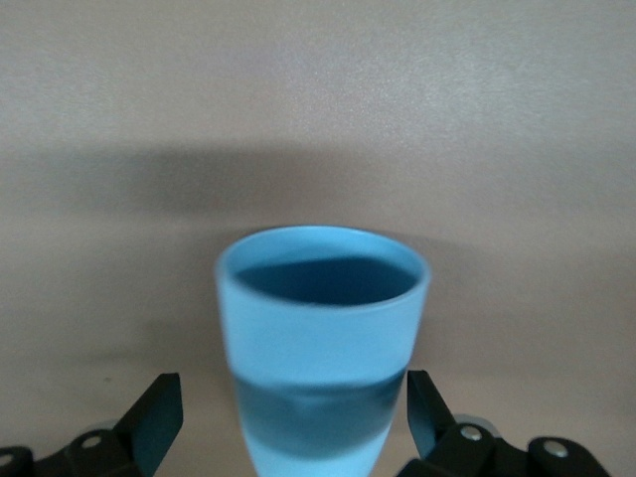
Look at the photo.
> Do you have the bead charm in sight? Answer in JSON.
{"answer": false}
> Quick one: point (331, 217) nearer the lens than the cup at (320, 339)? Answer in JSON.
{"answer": false}
